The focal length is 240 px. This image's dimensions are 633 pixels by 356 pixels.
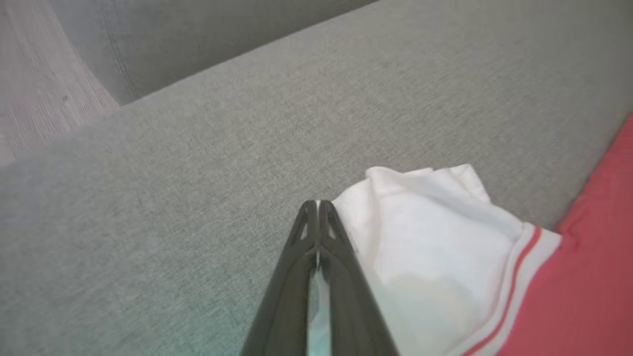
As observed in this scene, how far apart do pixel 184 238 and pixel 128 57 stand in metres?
0.231

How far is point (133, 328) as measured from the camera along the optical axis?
0.096 metres

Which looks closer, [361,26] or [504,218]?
[504,218]

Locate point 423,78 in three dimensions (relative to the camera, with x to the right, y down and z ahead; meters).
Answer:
(0.071, -0.073, 0.158)

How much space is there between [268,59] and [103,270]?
0.149 meters

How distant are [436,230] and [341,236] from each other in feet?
0.188

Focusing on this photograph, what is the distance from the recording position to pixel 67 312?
0.095 m

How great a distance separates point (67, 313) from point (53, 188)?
0.210 ft

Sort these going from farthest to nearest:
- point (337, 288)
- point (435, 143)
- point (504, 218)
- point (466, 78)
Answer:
1. point (466, 78)
2. point (435, 143)
3. point (504, 218)
4. point (337, 288)

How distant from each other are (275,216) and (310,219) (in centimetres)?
3.2

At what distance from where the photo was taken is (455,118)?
0.148 m

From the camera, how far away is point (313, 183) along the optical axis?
125mm

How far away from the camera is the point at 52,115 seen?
46.1 centimetres

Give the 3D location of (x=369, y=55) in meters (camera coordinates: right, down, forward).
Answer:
(0.036, -0.092, 0.164)

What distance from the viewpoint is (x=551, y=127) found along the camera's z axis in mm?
155

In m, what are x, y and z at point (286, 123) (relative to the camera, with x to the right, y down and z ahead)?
(-0.017, -0.037, 0.137)

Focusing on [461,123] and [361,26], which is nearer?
[461,123]

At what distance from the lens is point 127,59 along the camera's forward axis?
23.1cm

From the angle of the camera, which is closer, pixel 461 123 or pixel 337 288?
pixel 337 288

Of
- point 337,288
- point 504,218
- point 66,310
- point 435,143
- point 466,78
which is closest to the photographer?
point 337,288

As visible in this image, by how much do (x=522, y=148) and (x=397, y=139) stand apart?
0.083 m

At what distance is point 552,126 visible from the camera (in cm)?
15.6

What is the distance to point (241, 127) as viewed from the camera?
0.135 m
